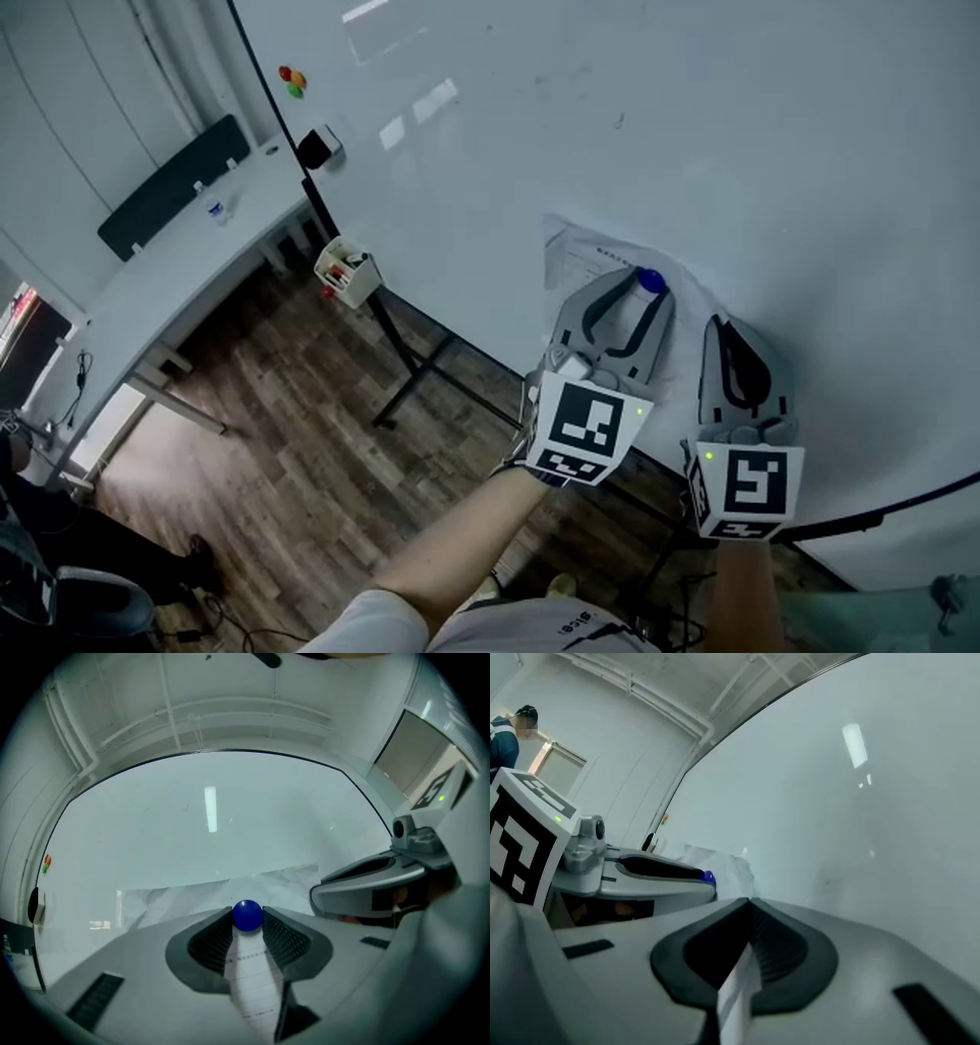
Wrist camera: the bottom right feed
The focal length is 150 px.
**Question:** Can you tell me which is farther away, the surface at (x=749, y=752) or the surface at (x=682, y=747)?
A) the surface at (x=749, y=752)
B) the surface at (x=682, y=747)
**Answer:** B

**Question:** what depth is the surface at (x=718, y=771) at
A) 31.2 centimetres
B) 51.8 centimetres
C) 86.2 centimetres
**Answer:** A

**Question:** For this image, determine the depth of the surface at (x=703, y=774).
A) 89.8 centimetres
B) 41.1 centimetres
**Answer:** B

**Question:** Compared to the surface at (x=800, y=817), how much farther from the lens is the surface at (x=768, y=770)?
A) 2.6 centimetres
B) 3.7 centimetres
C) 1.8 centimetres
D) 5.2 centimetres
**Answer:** D

